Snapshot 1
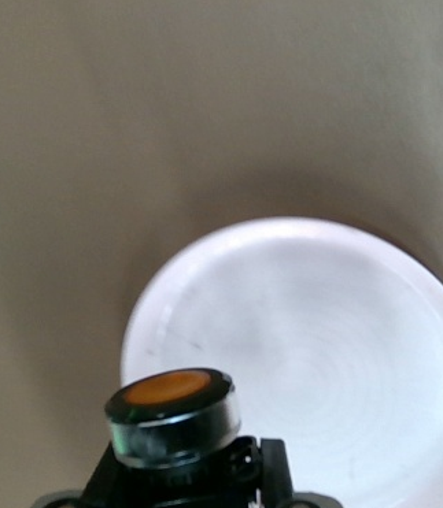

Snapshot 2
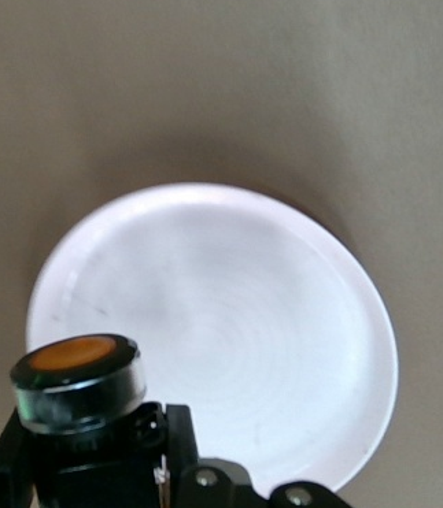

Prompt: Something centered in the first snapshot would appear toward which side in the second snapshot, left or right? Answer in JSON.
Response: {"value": "left"}

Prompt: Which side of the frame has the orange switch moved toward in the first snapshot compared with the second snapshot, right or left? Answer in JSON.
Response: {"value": "right"}

